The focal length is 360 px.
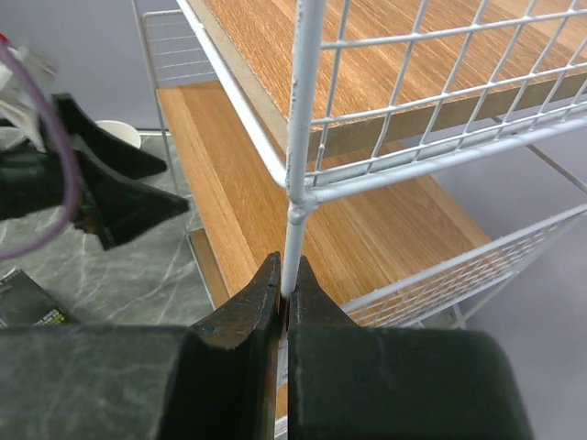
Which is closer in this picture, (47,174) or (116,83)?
(47,174)

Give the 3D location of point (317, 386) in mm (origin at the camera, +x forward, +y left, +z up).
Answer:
(30, -1, -14)

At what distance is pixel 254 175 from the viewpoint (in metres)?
0.288

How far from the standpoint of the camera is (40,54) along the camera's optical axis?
25.9 cm

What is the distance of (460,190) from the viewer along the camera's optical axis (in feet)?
1.818

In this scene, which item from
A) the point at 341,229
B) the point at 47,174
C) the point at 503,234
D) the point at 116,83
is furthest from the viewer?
the point at 116,83

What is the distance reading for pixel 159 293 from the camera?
1.575 feet

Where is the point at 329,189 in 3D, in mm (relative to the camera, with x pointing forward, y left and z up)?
(97, -8, 8)

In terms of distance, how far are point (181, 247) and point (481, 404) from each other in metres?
0.533

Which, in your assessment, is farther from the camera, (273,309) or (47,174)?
(47,174)

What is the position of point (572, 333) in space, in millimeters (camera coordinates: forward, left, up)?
(369, -282, -119)

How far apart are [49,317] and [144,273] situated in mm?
123

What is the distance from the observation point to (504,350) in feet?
1.524

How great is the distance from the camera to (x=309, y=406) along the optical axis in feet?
0.095

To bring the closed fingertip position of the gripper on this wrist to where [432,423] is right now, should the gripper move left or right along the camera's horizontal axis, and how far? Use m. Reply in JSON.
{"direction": "right", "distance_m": 0.016}

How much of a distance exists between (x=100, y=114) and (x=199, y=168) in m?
0.485

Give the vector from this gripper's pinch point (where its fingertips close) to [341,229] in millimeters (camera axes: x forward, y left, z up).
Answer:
(122, -36, 10)

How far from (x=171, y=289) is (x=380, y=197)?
1.073 ft

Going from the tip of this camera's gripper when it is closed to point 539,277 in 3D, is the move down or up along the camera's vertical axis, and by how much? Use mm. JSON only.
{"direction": "down", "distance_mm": 49}

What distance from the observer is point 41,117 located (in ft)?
0.883

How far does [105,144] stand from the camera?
376 millimetres

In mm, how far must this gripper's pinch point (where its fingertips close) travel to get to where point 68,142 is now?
219

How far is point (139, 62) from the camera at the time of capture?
0.582 meters

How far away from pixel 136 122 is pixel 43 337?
2.379ft

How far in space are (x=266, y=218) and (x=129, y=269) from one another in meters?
0.321

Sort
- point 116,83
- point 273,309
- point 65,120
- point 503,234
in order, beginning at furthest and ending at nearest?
point 116,83
point 503,234
point 65,120
point 273,309

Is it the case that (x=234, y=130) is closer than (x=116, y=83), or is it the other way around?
(x=234, y=130)
